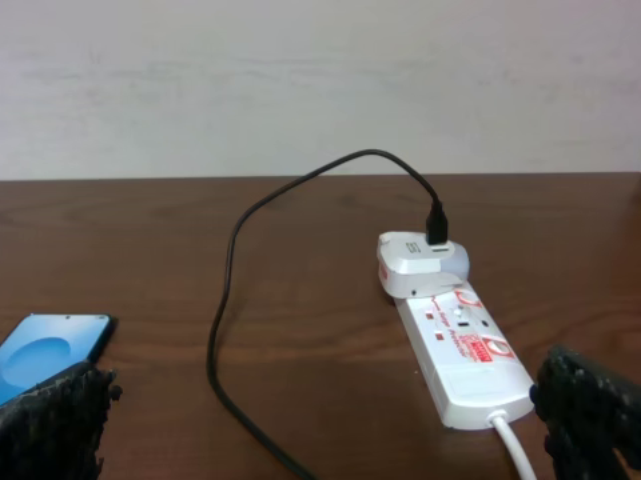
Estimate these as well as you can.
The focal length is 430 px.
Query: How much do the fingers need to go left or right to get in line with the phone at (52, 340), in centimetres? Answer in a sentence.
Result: Measured left/right from the fingertips, the phone at (52, 340) sits 19.7cm left.
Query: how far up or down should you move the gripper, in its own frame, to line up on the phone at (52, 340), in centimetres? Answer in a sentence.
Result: In the gripper's own frame, the vertical correction needed to align with the phone at (52, 340) is 13.7cm down.
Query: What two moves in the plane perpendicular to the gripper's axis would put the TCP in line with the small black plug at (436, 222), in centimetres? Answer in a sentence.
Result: Aligning the claw with the small black plug at (436, 222) in the tool frame takes 10.0cm right and 6.0cm down.
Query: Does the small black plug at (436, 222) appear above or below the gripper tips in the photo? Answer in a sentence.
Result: The small black plug at (436, 222) appears above the gripper tips in the photo.
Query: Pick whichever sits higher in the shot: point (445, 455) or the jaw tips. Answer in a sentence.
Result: The jaw tips are higher in the shot.
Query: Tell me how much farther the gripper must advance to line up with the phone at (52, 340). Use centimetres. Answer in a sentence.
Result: The approach depth from the fingertips to the phone at (52, 340) is about 19.4cm.
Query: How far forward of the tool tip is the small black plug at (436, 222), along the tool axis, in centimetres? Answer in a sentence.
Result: Depth-wise, along the approach, the small black plug at (436, 222) lies in front of the fingers by 24.8cm.
